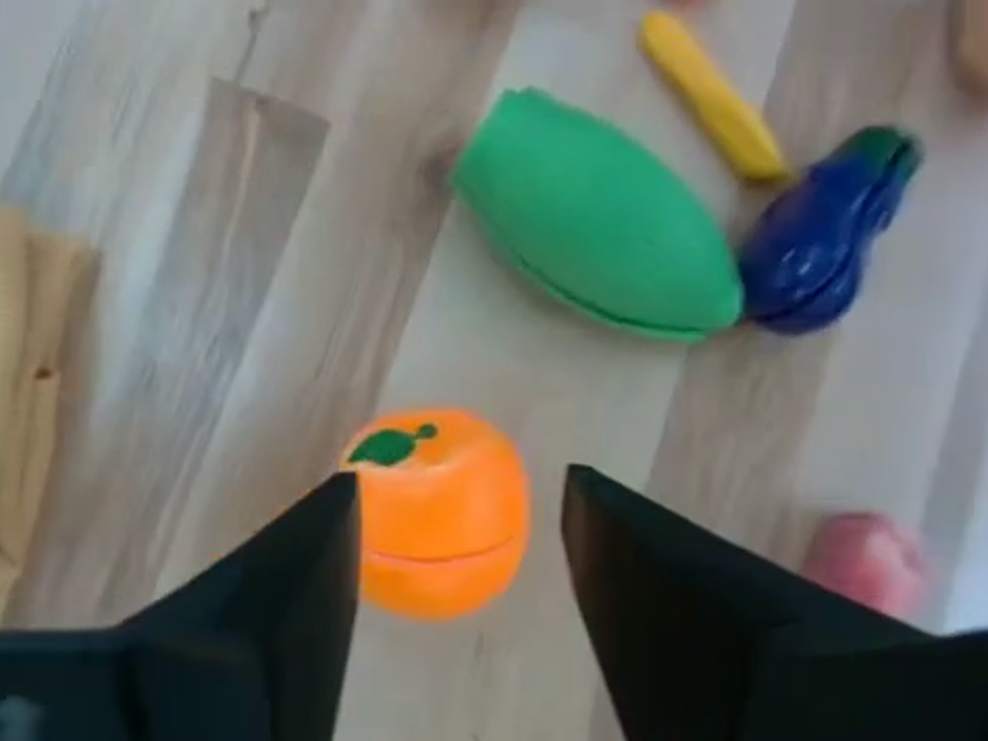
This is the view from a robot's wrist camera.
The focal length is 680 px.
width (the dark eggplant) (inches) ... 1.1
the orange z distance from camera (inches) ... 6.3
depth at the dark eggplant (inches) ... 7.6
